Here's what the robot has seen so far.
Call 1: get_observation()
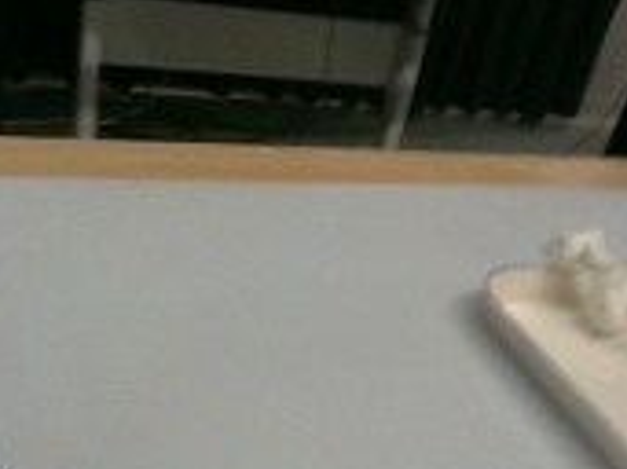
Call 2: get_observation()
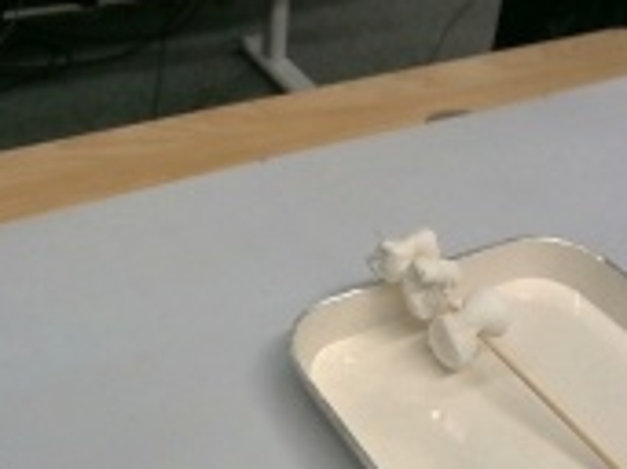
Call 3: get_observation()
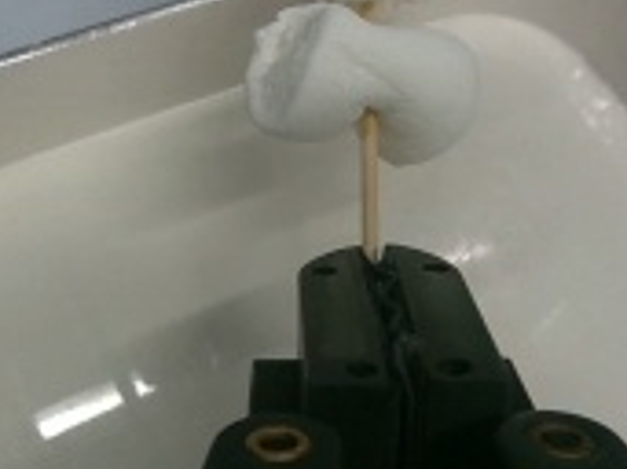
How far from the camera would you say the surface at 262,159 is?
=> About 0.149 metres.
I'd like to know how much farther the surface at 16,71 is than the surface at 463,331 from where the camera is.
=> Depth difference is 0.049 metres.
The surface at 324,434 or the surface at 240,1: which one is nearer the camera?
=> The surface at 324,434, I think.
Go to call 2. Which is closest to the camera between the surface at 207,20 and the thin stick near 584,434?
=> It looks like the thin stick near 584,434 is nearer.
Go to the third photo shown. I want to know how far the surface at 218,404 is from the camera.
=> 0.125 metres or so.
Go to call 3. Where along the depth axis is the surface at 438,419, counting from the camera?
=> It's 0.076 metres away.
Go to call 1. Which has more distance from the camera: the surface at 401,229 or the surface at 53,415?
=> The surface at 401,229 is further away.
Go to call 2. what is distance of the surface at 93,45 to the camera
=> It's about 2.030 metres away.
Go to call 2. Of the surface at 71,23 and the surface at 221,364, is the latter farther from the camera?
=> No.
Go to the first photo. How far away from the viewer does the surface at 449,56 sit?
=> 2.529 metres from the camera.
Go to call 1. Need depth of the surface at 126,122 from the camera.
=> I'd estimate 2.101 metres.
